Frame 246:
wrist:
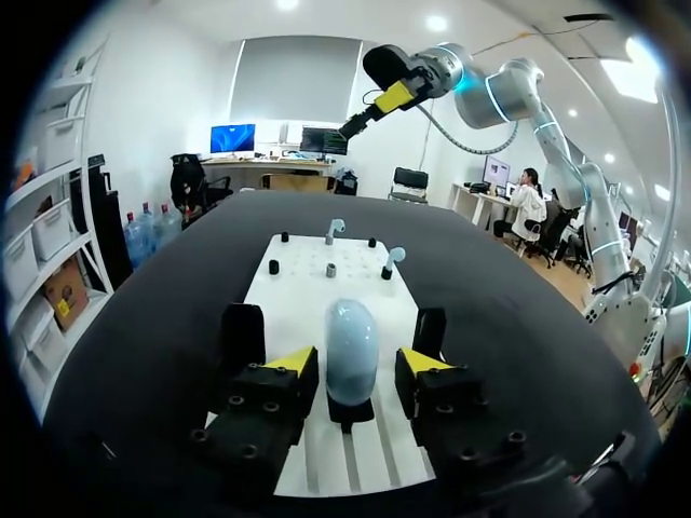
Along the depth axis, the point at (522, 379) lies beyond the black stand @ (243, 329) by 2.2 centimeters.
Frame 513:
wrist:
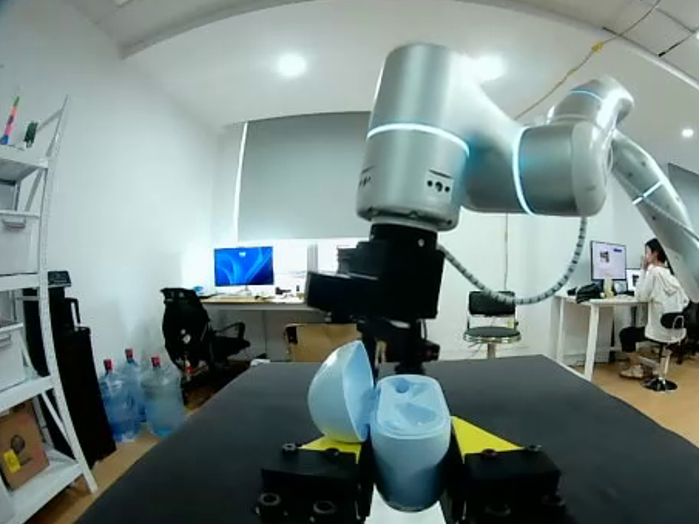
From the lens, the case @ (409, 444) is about 8.1 centimeters away.
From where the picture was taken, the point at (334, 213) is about 285.7 centimeters away.
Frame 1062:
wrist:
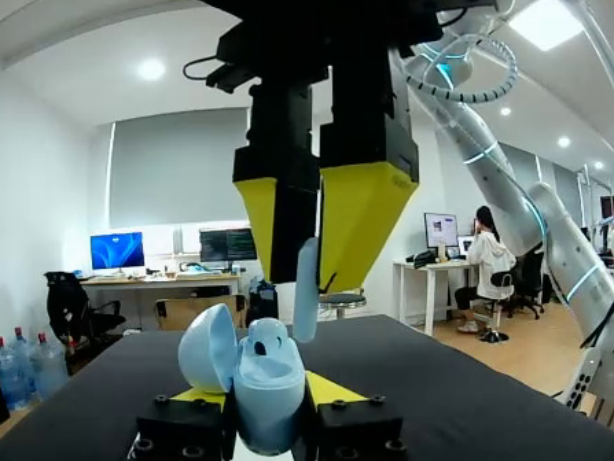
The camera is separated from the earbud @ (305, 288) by 8.4 centimeters.
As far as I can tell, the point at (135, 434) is 21.3 centimeters from the camera.
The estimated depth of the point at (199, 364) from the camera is 8.2 centimeters.
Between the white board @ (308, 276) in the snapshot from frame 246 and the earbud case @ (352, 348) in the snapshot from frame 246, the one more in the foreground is the earbud case.
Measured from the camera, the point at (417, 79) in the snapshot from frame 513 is 25.0 centimeters away.
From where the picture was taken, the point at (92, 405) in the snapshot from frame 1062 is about 24.9 centimeters away.
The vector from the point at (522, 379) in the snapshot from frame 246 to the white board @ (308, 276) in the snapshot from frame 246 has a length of 23.2 centimeters.
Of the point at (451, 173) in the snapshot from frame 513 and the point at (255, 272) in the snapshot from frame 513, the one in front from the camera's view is the point at (451, 173) in the snapshot from frame 513.
